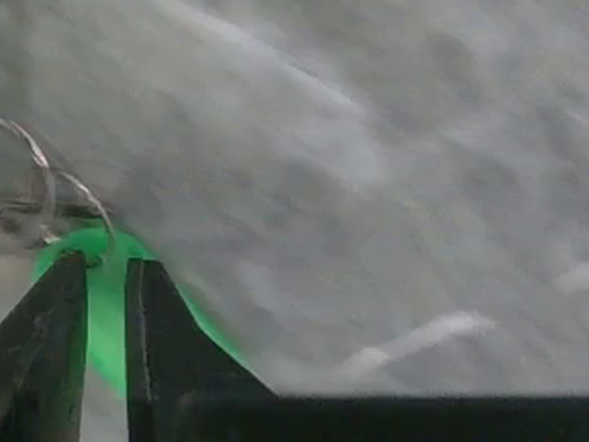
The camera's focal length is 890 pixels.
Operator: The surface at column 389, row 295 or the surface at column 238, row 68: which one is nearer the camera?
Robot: The surface at column 238, row 68
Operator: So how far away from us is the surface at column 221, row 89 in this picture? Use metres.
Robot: 0.141 m
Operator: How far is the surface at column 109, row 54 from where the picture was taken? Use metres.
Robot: 0.136 m
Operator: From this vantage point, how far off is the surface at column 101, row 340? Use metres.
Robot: 0.160 m
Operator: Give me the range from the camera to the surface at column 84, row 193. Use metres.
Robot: 0.147 m
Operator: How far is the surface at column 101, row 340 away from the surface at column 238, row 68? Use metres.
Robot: 0.057 m
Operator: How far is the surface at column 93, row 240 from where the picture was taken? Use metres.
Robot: 0.152 m
